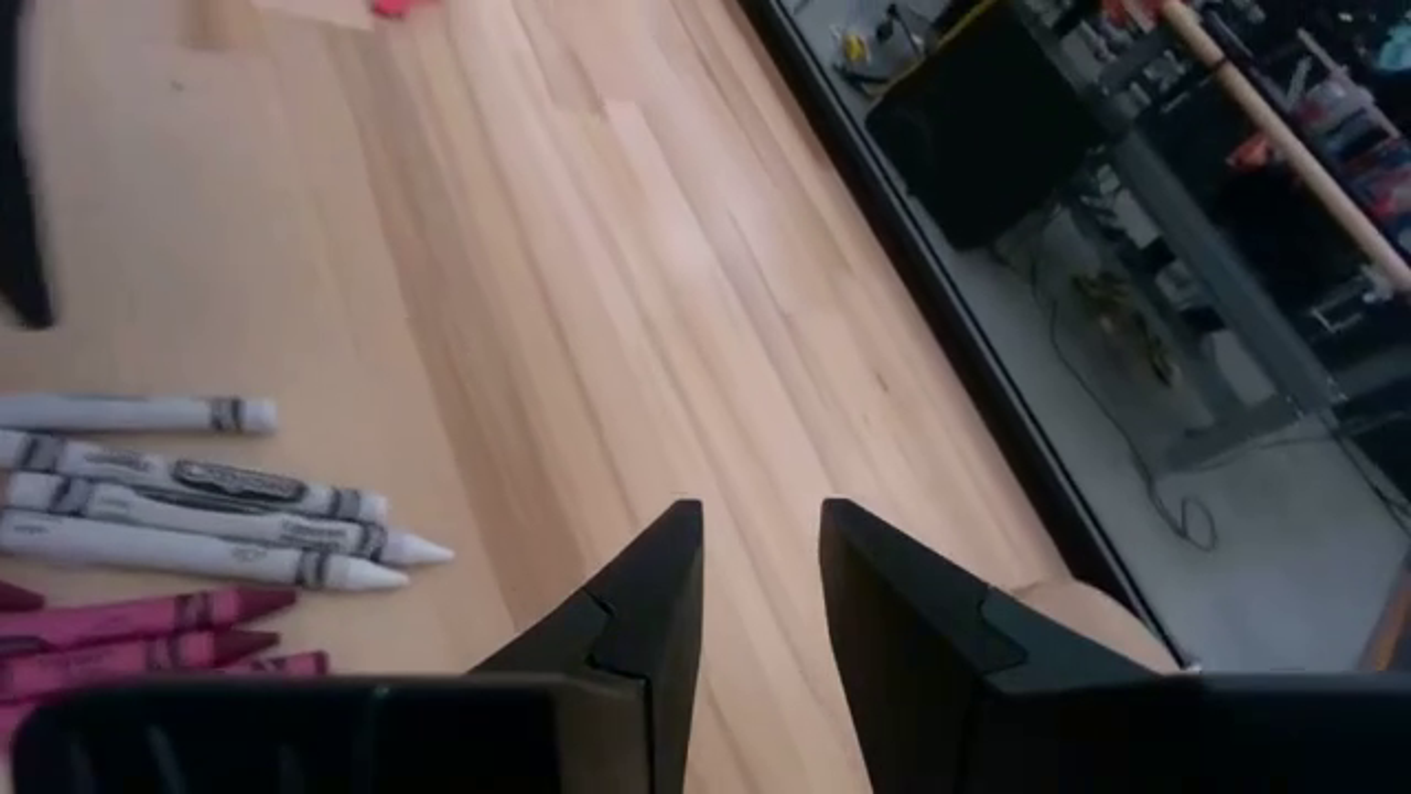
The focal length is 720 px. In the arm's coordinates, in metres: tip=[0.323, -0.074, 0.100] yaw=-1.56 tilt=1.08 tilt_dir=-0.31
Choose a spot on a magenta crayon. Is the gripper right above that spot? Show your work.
Magenta crayon: pixel (51, 629)
Going straight down, the gripper lands at: (524, 687)
Offset right in the picture ≈ -0.099 m
Offset up in the picture ≈ -0.003 m
Picture right, in the arm's axes = (cos(yaw), sin(yaw)) = (cos(-1.56), sin(-1.56)) = (0.011, -1.000)
Picture up, in the arm's axes = (-sin(yaw), cos(yaw)) = (1.000, 0.011)
Move = offset right × picture right + offset up × picture up = -0.099 × (0.011, -1.000) + (-0.003) × (1.000, 0.011) = (-0.004, 0.099) m
Target = tip + move = (0.323, -0.074) + (-0.004, 0.099) = (0.319, 0.025) m
Distance to move = √((-0.004)² + 0.099²) = 0.099 m
Lined up (within 0.02 m)? 0.099 ≥ 0.02, so no
